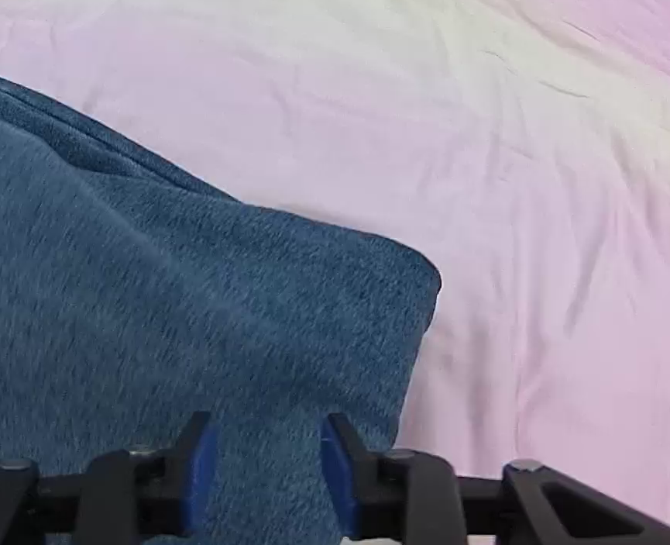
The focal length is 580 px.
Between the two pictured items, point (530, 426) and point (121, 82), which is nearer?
point (530, 426)

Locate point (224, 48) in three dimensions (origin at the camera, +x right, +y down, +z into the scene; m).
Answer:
(-0.066, -0.139, 0.334)

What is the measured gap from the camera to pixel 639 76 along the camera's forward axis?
449mm

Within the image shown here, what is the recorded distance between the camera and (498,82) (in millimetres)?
379

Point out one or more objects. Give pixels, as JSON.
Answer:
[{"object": "jeans", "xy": [46, 270]}]

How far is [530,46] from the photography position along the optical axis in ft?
1.385

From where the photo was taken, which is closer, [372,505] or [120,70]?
[372,505]

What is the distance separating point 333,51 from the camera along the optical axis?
0.355 meters

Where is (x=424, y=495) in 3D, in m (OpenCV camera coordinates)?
(0.014, 0.033, 0.082)

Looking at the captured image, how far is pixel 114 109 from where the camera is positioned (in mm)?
286

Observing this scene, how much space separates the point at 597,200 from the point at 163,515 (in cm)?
32.5

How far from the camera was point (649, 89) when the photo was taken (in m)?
0.442

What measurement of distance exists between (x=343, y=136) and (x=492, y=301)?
0.119m

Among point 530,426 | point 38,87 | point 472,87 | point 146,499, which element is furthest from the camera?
point 472,87

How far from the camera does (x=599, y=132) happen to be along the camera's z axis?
0.378m

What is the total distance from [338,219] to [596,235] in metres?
0.156

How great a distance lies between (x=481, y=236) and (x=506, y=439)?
105mm

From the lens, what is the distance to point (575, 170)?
34.4 centimetres
